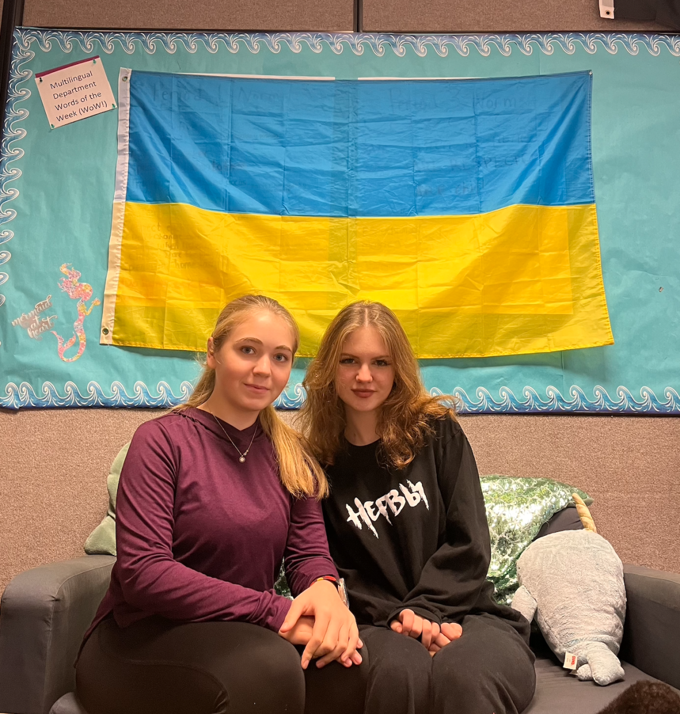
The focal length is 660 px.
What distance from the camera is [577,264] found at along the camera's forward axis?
7.04 feet

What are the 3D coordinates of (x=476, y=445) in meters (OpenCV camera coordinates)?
(0.44, 0.28, 2.11)

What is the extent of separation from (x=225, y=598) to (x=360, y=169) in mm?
1524

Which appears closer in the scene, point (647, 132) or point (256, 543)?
point (256, 543)

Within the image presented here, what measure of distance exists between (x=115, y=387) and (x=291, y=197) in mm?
834

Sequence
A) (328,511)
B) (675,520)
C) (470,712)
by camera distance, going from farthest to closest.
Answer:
(675,520), (328,511), (470,712)

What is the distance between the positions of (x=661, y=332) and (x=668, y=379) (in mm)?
156

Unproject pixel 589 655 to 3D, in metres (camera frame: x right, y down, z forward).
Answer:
(0.52, 0.62, 1.37)

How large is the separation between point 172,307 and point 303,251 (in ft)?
1.50

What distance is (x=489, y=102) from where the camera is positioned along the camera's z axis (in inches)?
87.7

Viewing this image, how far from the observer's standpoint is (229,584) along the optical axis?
1.13m

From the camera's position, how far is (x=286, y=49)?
7.45 ft

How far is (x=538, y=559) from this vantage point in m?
1.63

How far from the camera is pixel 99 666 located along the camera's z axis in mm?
1101

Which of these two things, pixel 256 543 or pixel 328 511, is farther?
pixel 328 511

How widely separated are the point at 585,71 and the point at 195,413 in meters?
1.82

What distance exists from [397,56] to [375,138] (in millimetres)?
320

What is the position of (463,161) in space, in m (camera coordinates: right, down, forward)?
(0.41, -0.65, 2.19)

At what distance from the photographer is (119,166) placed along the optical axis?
2.20m

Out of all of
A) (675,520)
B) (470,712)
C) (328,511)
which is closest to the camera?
(470,712)

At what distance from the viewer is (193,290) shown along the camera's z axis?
212 cm

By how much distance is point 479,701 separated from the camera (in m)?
1.06

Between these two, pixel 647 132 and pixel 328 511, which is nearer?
pixel 328 511
